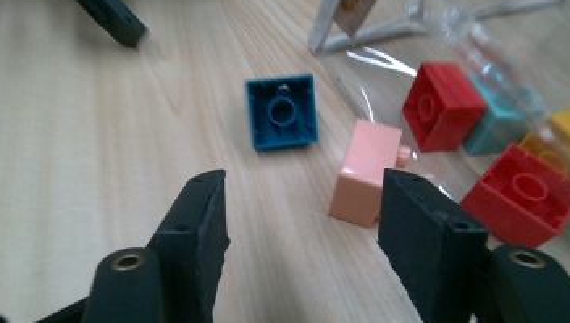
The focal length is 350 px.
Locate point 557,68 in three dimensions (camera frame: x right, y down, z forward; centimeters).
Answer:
(16.9, -5.7, 22.4)

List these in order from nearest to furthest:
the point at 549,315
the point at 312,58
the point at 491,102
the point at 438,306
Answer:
the point at 549,315, the point at 438,306, the point at 491,102, the point at 312,58

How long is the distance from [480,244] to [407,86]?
0.155 meters

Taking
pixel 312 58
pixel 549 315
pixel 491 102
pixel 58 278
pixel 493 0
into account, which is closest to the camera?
pixel 549 315

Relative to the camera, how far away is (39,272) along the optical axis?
135 mm

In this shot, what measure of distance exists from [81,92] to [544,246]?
0.243m

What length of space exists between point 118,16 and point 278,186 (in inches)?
5.46

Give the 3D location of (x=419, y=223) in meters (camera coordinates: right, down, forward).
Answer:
(0.030, 0.014, 0.080)

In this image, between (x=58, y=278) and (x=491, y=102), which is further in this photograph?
(x=491, y=102)

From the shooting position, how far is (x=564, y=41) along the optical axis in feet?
0.791

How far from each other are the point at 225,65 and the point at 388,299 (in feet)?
0.519

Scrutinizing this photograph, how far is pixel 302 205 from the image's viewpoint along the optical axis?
158 millimetres

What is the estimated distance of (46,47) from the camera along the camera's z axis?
22.0 cm

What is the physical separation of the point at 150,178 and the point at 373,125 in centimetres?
10.4

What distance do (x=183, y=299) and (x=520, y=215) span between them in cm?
12.8

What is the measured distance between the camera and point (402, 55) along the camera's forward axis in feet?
0.742

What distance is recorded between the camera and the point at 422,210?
7.9 cm

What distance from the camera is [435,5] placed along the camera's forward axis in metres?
0.263

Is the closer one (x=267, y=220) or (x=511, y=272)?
(x=511, y=272)

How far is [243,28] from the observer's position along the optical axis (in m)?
0.241

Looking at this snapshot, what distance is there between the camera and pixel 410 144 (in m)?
0.181

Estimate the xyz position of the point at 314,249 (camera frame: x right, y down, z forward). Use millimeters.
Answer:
(12, 37, 146)

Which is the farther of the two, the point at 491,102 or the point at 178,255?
the point at 491,102
